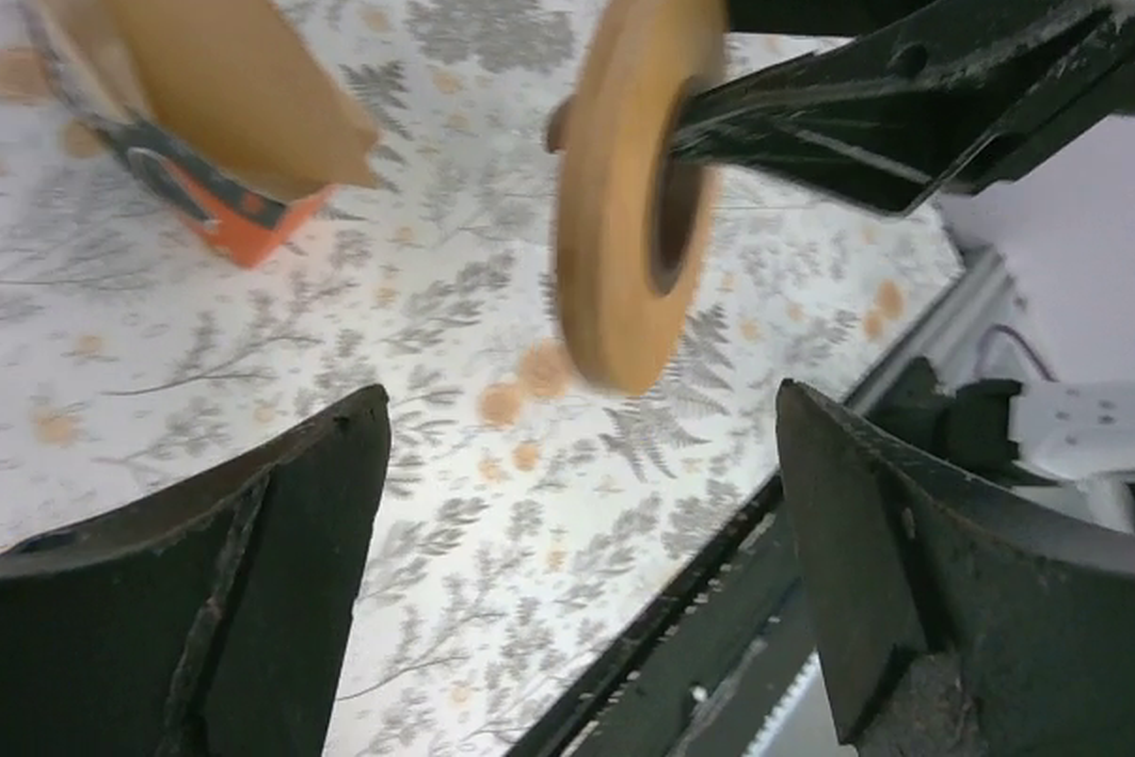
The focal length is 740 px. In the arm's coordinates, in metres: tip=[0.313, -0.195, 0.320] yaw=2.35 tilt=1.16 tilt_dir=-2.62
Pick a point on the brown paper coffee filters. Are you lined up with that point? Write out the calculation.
Brown paper coffee filters: pixel (194, 42)
Spot straight below the gripper: (304, 448)
Error right in the image ~ -0.078 m
Error up in the image ~ 0.156 m
Image right, in the arm's axes = (cos(yaw), sin(yaw)) = (cos(2.35), sin(2.35)) = (-0.703, 0.711)
Image up, in the arm's axes = (-sin(yaw), cos(yaw)) = (-0.711, -0.703)
Move = error right * image right + error up * image up = -0.078 * (-0.703, 0.711) + 0.156 * (-0.711, -0.703) = (-0.056, -0.165) m
Target = tip + move = (0.313, -0.195) + (-0.056, -0.165) = (0.257, -0.360) m
Length of the move = sqrt((-0.056)**2 + (-0.165)**2) = 0.174 m
Lined up (within 0.02 m)? 0.174 >= 0.02, so no
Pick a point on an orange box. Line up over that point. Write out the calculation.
Orange box: pixel (241, 221)
Spot straight below the gripper: (304, 448)
Error right in the image ~ -0.050 m
Error up in the image ~ 0.099 m
Image right, in the arm's axes = (cos(yaw), sin(yaw)) = (cos(2.35), sin(2.35)) = (-0.703, 0.711)
Image up, in the arm's axes = (-sin(yaw), cos(yaw)) = (-0.711, -0.703)
Move = error right * image right + error up * image up = -0.050 * (-0.703, 0.711) + 0.099 * (-0.711, -0.703) = (-0.035, -0.105) m
Target = tip + move = (0.313, -0.195) + (-0.035, -0.105) = (0.278, -0.300) m
Length of the move = sqrt((-0.035)**2 + (-0.105)**2) = 0.111 m
Lined up to begin with (within 0.02 m)? 0.111 >= 0.02, so no
